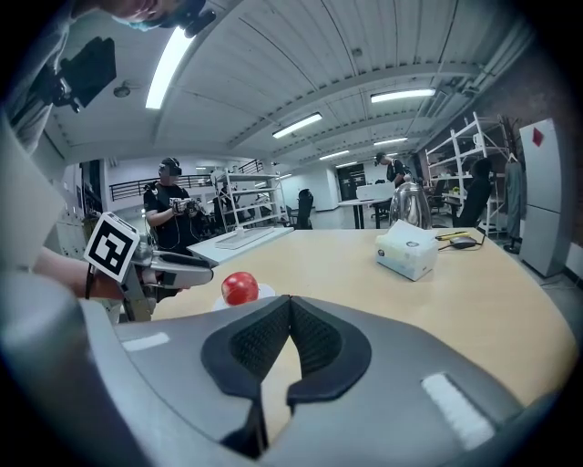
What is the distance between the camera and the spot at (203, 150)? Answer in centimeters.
Close to 271.2 cm.
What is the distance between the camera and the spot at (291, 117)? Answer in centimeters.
Close to 254.0 cm.
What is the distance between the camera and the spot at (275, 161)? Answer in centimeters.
Close to 468.5 cm.
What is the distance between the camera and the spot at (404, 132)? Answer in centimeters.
Close to 336.0 cm.
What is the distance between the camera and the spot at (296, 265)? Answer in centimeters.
Close to 43.9 cm.
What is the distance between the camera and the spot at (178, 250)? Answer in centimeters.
Close to 96.5 cm.
